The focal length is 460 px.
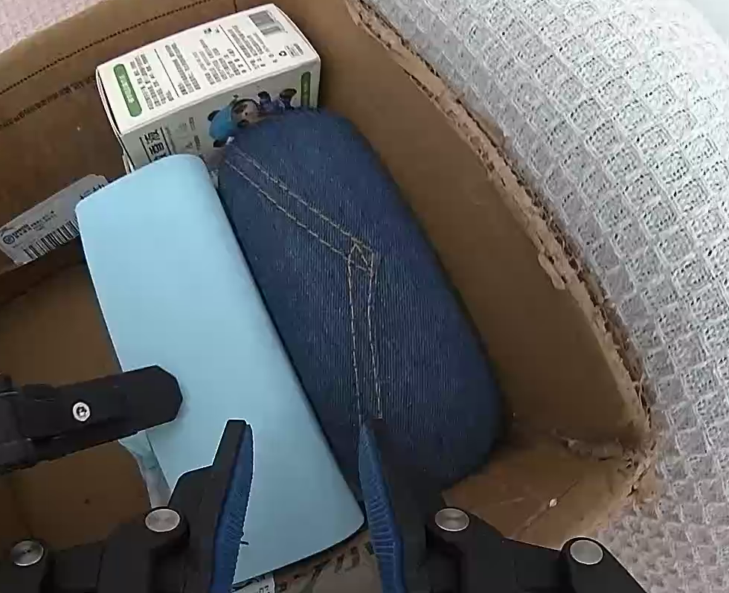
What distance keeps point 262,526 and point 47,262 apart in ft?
0.735

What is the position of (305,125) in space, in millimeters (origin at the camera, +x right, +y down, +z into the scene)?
(-21, -66, 168)

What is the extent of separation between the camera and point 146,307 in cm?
14.3

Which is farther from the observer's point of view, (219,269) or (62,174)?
(62,174)

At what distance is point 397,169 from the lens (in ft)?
0.543

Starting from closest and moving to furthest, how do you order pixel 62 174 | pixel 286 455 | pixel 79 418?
pixel 79 418
pixel 286 455
pixel 62 174

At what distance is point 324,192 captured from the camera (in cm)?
15.8

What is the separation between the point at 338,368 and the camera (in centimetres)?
14.7

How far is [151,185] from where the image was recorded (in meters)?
0.154

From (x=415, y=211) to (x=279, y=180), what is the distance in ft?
0.167

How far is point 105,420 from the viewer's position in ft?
0.362

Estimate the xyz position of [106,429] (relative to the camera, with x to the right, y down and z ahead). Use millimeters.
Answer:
(-72, 38, 111)

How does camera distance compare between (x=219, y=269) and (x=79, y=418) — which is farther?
(x=219, y=269)

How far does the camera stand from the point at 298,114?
17.1cm

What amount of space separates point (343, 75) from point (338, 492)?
0.500 feet

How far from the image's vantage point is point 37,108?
0.505ft

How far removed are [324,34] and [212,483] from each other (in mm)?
164

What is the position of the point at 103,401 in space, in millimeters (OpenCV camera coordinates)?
(-72, 29, 110)

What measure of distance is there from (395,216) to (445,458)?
0.085m

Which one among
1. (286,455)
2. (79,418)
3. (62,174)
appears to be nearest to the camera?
(79,418)

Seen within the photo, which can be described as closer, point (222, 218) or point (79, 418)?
point (79, 418)

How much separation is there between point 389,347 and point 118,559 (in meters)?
0.104

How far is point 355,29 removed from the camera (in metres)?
0.148
